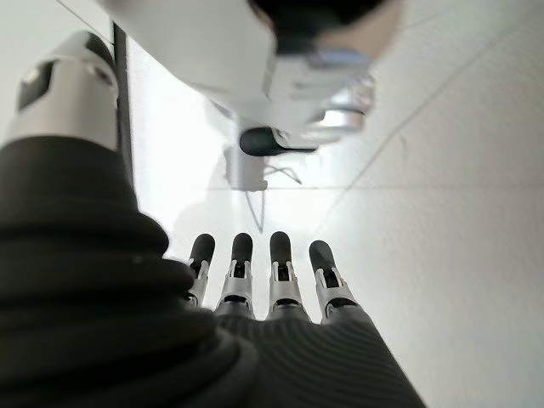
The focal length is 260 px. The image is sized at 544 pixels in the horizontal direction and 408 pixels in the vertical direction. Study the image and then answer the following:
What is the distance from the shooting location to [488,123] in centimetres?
58.5

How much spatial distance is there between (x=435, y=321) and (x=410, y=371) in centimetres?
12.3

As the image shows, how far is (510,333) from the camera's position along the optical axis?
0.593m

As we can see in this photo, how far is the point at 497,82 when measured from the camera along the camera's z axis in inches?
22.98

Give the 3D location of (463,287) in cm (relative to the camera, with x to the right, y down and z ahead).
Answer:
(45.4, 21.3, 59.3)

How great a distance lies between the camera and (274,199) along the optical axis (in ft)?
1.973

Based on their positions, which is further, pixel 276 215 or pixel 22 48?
pixel 276 215

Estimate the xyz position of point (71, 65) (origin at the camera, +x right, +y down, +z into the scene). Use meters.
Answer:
(-0.046, -0.032, 0.070)

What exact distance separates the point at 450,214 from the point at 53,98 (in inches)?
27.95

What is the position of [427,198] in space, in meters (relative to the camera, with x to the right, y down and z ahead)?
(0.378, 0.020, 0.591)

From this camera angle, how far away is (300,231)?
1.971 feet

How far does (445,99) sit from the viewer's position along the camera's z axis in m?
0.586

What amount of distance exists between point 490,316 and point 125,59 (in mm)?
967

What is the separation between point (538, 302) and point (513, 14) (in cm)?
62.5

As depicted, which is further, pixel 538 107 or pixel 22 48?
pixel 538 107

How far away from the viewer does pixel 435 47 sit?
0.585 metres

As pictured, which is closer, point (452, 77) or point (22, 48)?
point (22, 48)

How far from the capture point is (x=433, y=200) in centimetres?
59.0

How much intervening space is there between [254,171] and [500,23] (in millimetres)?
613

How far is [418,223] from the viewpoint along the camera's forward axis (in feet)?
1.944

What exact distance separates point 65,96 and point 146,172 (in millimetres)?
578
